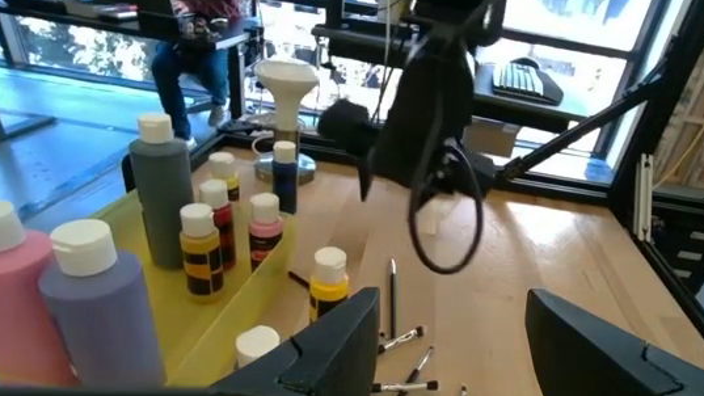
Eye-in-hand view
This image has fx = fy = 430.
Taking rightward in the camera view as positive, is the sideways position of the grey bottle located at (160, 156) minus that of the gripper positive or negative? Negative
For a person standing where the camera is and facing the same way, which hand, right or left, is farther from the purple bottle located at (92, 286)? Right
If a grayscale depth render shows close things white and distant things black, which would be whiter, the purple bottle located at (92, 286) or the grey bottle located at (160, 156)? The purple bottle
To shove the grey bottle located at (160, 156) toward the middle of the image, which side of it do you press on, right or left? Left
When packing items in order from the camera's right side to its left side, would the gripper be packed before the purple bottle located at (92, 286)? Yes
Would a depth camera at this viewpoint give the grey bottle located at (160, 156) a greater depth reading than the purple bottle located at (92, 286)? Yes
